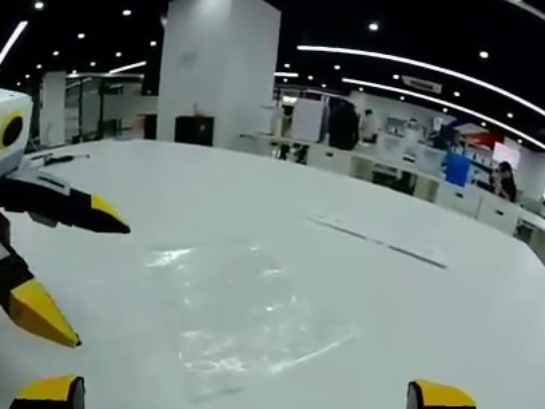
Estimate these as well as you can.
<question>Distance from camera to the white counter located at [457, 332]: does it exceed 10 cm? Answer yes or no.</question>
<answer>Yes.</answer>
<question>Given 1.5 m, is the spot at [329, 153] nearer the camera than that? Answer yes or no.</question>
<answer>No.</answer>
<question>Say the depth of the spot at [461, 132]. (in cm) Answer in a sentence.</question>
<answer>The spot at [461, 132] appears at a camera distance of 493.0 cm.</answer>
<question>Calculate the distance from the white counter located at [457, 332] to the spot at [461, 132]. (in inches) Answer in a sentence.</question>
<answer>Between the white counter located at [457, 332] and the spot at [461, 132], the distance is 247.2 in.</answer>
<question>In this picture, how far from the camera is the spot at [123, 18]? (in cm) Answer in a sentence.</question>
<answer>In camera coordinates, the spot at [123, 18] has a depth of 323.3 cm.</answer>
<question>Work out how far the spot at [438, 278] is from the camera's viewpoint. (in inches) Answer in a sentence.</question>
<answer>The spot at [438, 278] appears at a camera distance of 16.0 in.</answer>
